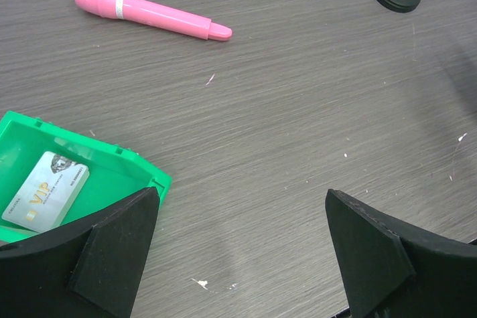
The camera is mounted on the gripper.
Which side edge, right or left, would the green tray located at column 24, row 136 leave the frame through if it took the longest horizontal path out?
right
For the part of the green tray located at column 24, row 136 to be kept by the crop, which half of the frame should be trimmed off, right or left?
right
